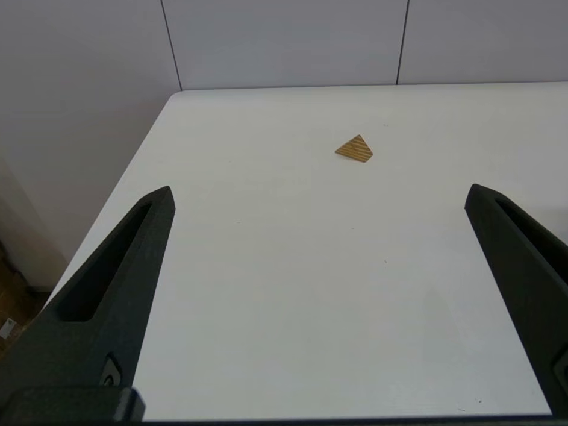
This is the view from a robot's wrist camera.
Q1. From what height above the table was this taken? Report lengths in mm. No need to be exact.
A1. The lens's height over the table is 291 millimetres.

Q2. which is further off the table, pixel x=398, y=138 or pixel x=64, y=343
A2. Of pixel x=398, y=138 and pixel x=64, y=343, pixel x=64, y=343 is higher.

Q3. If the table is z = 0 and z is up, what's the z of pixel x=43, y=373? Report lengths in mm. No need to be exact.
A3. Pixel x=43, y=373 is 234 millimetres above the table.

